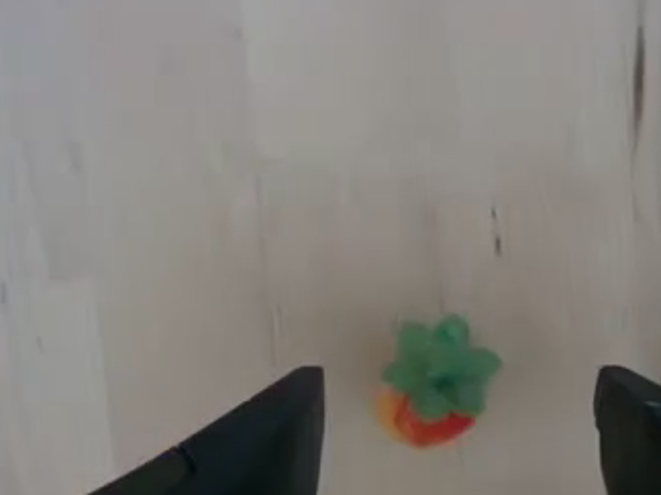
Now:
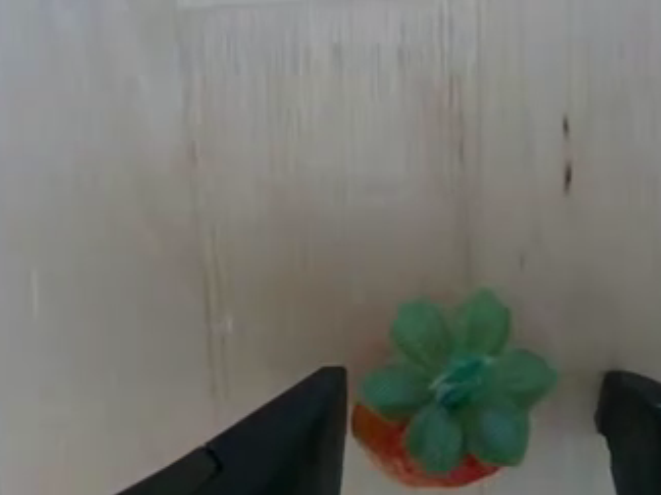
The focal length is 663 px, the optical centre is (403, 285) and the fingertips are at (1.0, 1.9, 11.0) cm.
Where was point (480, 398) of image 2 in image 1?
[454, 378]
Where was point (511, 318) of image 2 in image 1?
[469, 329]
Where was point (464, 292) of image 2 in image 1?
[439, 315]
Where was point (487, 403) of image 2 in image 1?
[458, 381]
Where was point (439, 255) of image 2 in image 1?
[422, 294]
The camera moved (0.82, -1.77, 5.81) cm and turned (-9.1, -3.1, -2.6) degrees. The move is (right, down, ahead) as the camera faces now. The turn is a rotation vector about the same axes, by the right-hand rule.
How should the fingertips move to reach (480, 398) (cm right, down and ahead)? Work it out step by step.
Match in image 1: (454, 378)
Lens distortion: small
Without the rotation = (454, 378) rotated by (9.1, 3.1, 2.6) degrees = (488, 275)
Parallax in y = 275 - 398 = -123 px
Pixels from centre = 275 - 285 = -10 px
Depth = (focal length · move down - pixels from centre · move ahead) / parallax = (663 · (-1.77) - (-10) · 5.81) / (-123) = (-1173.51 - (-58.1)) / (-123) = -1115.41 / (-123) = 9.1 cm
Right of the camera = (x - centre x) · depth / focal length = (480 - 403) · 9.1 / 663 = 1.1 cm
Down from the camera = (y - centre y) · depth / focal length = (398 - 285) · 9.1 / 663 = 1.6 cm
Offset = (right, down, depth) - fingertips = (1.1, 1.6, 9.1) - (1.0, 1.9, 11.0) = (0.1, -0.3, -1.9) cm
Between the fingers? maybe
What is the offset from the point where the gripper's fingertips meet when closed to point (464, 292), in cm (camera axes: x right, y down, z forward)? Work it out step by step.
Match in image 1: (439, 315)
Lens distortion: small
Without the rotation = (439, 315) rotated by (9.1, 3.1, 2.6) degrees = (476, 212)
Parallax in y = 212 - 292 = -80 px
Pixels from centre = 212 - 285 = -73 px
Depth = (focal length · move down - pixels from centre · move ahead) / parallax = (663 · (-1.77) - (-73) · 5.81) / (-80) = (-1173.51 - (-424.13)) / (-80) = -749.38 / (-80) = 9.4 cm
Right of the camera = (x - centre x) · depth / focal length = (464 - 403) · 9.4 / 663 = 0.9 cm
Down from the camera = (y - centre y) · depth / focal length = (292 - 285) · 9.4 / 663 = 0.1 cm
Offset = (right, down, depth) - fingertips = (0.9, 0.1, 9.4) - (1.0, 1.9, 11.0) = (-0.1, -1.8, -1.6) cm
Between the fingers? no
